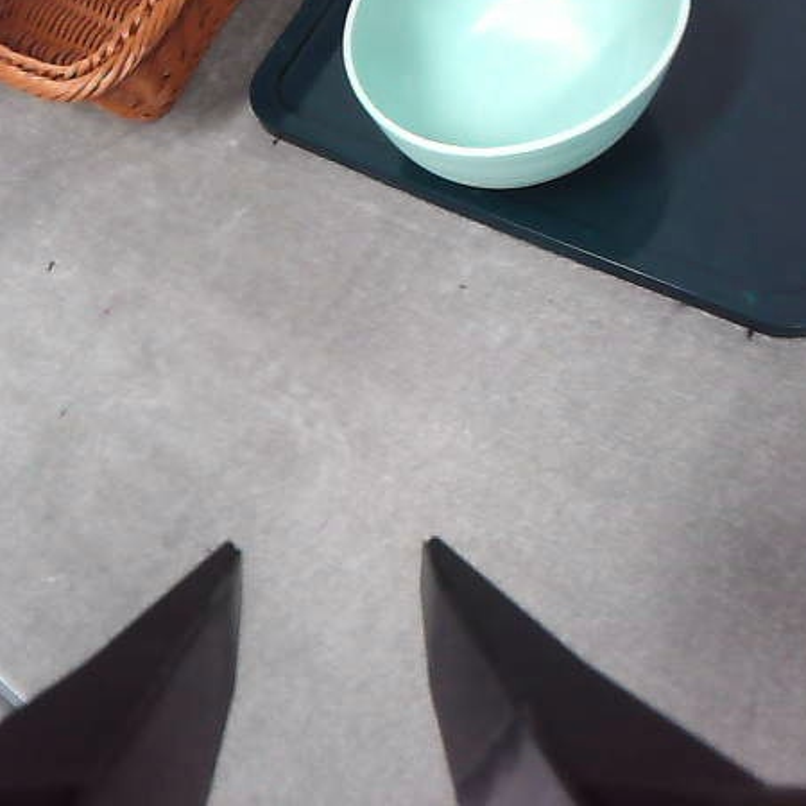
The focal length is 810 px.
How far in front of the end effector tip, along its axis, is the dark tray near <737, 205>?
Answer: 19.6 cm
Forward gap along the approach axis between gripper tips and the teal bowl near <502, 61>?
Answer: 26.3 cm
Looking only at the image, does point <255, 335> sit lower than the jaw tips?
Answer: no
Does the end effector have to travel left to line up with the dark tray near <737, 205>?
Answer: no
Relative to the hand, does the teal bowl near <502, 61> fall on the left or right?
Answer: right
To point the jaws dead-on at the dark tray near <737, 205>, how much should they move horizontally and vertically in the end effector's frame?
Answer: right 15.0 cm, up 2.2 cm
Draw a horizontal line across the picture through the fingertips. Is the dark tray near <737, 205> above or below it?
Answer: above
